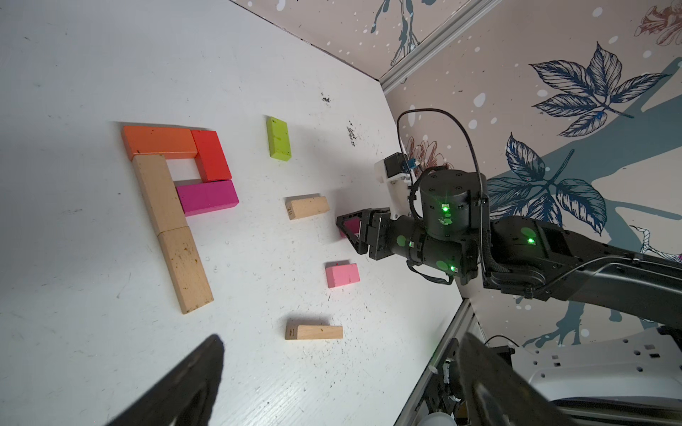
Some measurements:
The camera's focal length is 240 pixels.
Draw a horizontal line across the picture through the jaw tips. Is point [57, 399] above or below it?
below
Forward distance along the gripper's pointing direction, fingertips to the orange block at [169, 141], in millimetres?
195
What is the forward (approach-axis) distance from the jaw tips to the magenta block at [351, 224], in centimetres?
28.9
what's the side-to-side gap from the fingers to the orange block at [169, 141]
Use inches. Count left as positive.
7.1
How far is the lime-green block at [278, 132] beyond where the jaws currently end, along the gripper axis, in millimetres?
323
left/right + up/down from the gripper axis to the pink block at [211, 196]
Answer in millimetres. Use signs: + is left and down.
143, 22
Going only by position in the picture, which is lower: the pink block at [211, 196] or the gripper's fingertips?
the gripper's fingertips
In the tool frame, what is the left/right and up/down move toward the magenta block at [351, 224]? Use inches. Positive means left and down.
-0.8, 4.6
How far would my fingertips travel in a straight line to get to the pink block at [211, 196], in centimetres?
23.4
